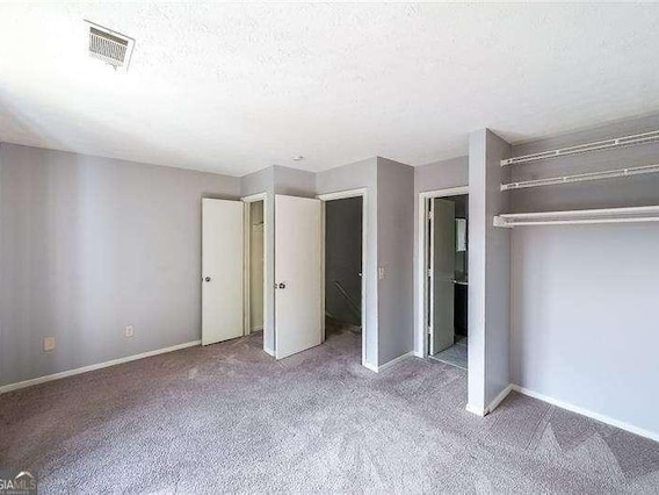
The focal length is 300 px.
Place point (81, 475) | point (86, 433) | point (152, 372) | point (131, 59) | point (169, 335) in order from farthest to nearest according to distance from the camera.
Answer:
point (169, 335) > point (152, 372) > point (86, 433) > point (81, 475) > point (131, 59)

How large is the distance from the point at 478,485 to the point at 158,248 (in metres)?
3.77

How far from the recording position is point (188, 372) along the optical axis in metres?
3.14

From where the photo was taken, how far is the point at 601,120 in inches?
84.8

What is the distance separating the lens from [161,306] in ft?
12.1

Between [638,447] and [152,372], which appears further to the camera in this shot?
[152,372]

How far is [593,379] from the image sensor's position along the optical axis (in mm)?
2328

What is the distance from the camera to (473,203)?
239 centimetres

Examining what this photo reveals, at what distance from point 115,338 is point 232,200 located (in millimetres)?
2125

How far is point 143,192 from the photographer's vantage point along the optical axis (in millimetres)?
3522

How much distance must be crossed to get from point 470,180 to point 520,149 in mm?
725

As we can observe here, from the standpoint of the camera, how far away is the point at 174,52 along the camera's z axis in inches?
57.4

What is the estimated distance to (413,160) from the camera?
330 centimetres

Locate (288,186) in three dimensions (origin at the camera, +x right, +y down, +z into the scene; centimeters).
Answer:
(-50, -75, 367)

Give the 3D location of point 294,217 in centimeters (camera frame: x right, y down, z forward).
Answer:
(-42, -36, 360)

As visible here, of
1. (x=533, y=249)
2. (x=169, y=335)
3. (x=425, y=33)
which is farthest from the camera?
(x=169, y=335)

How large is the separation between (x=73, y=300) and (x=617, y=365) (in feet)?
16.3

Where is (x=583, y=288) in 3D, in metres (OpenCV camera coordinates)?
(2.06, 0.34, 2.37)

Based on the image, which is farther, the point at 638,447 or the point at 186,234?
the point at 186,234

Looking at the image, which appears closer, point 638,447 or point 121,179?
point 638,447

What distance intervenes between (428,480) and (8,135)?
13.7 ft

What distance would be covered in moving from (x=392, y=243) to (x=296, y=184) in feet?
4.64

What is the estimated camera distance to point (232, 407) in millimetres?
2509
